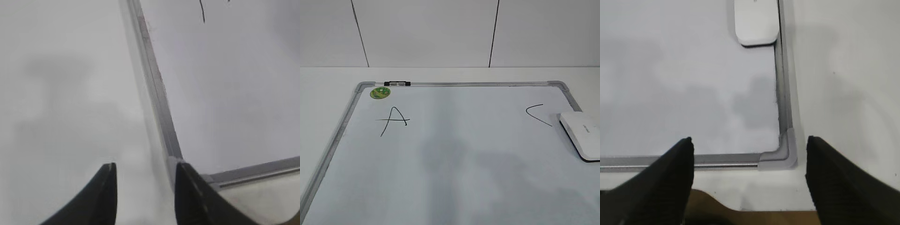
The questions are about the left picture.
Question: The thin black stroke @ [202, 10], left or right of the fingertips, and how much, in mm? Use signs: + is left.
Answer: -95

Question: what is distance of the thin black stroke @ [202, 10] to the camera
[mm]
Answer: 411

